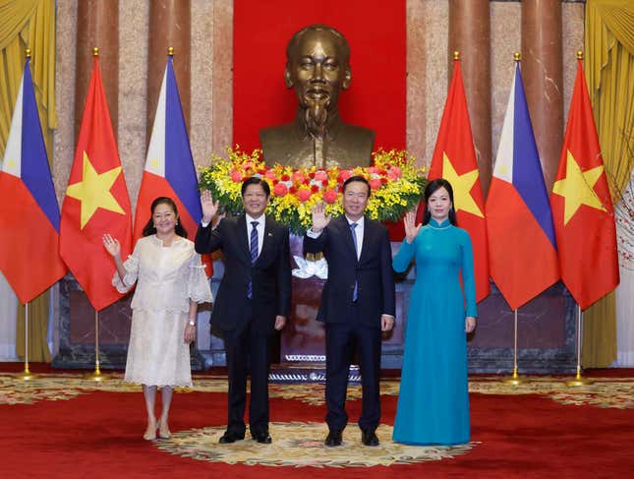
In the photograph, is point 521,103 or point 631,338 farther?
point 631,338

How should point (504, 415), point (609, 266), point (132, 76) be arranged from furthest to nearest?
point (132, 76) > point (609, 266) > point (504, 415)

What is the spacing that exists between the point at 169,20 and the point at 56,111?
158cm

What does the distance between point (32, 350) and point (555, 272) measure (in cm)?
564

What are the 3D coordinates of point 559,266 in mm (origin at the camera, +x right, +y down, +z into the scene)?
(2272, 248, 10133)

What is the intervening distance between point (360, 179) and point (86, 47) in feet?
19.6

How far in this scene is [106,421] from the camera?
736cm

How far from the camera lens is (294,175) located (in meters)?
9.59

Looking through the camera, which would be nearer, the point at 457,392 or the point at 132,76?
the point at 457,392

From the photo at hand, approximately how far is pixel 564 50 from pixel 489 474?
24.7ft

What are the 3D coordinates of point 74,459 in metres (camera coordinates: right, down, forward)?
(-1.32, 1.20, 5.89)

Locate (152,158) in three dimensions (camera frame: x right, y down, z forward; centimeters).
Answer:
(-155, -76, 1024)

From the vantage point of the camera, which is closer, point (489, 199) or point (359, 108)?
point (489, 199)

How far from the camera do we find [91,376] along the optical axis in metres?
10.0

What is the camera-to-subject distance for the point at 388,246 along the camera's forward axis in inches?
259

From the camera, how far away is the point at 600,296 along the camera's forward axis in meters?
10.0

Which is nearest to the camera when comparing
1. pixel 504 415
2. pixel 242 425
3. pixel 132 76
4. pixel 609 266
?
pixel 242 425

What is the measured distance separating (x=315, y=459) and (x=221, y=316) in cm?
108

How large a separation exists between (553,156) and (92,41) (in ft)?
16.7

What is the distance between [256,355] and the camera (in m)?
6.48

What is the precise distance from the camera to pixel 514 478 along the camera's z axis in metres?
5.44

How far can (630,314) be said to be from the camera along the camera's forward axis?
1220 centimetres

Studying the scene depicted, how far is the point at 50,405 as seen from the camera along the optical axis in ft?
26.6
